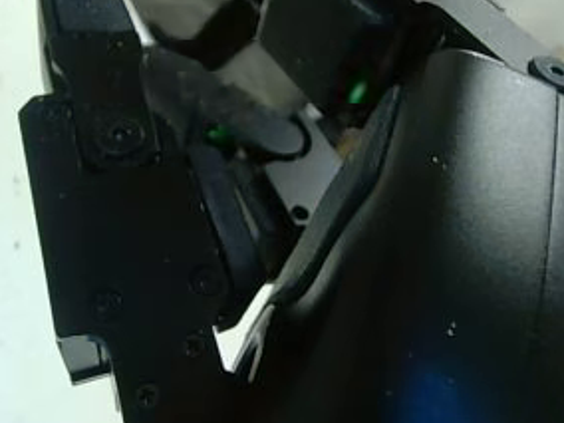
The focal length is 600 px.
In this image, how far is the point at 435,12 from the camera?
8.9cm

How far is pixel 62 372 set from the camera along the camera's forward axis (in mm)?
328

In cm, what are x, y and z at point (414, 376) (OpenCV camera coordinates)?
(1.2, 1.5, 5.6)

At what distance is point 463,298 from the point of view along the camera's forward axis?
5.9cm

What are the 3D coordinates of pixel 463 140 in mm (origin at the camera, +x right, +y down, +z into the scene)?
(20, -8, 66)

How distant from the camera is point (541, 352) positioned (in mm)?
58

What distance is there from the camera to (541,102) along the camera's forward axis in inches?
2.87

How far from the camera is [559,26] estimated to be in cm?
301.5

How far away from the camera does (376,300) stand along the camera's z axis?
5.9 centimetres

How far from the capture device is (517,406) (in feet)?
0.182

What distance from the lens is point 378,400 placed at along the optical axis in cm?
5.5

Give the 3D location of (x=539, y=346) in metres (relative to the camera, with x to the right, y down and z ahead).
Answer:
(0.024, 0.013, 0.058)
